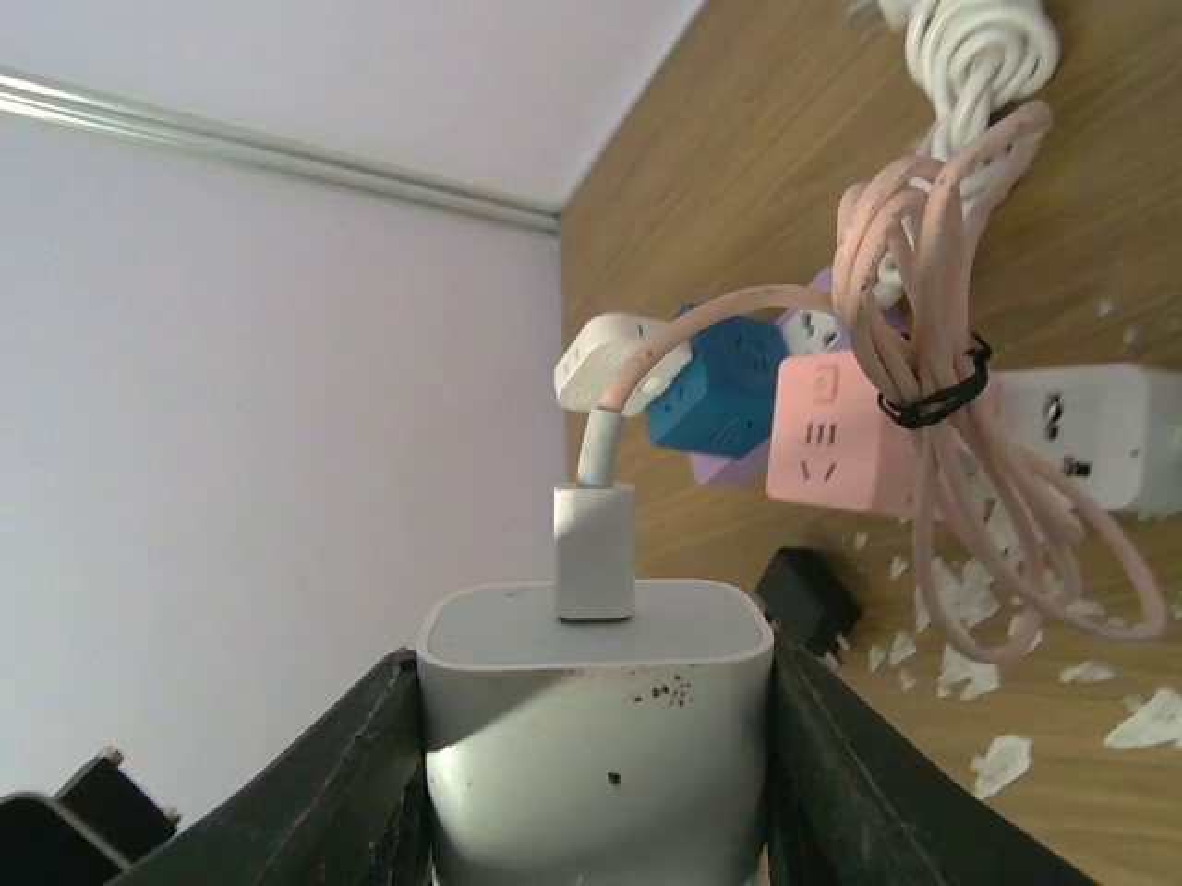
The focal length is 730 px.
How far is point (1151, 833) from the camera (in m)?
0.242
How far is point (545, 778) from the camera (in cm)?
7.9
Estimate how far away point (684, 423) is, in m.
0.373
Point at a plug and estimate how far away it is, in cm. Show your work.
Pixel: (806, 604)
Edges: (763, 572), (854, 625)
Size in the image = √((854 − 763)² + (625 − 572)²) = 105 px
True size ≈ 5.4 cm
Depth = focal length × true size / size in the image = 730 × 5.4 / 105 = 37.5 cm
